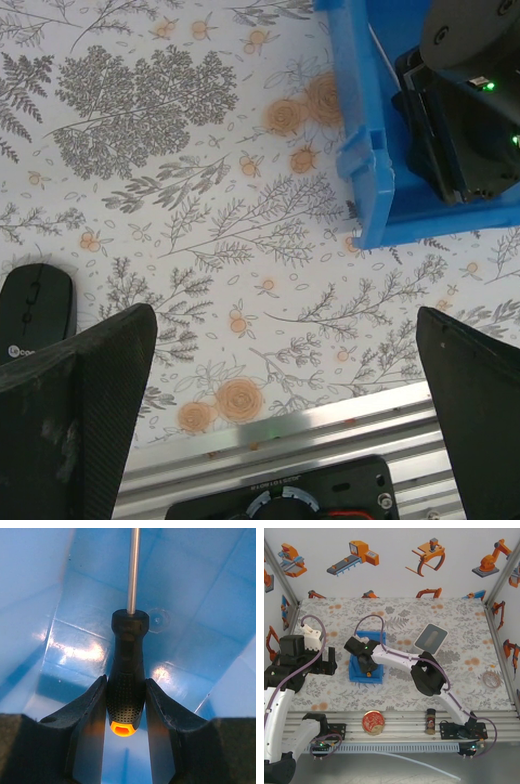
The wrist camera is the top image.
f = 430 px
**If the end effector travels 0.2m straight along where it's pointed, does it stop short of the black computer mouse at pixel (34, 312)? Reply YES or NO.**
NO

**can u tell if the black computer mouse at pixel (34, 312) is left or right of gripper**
left

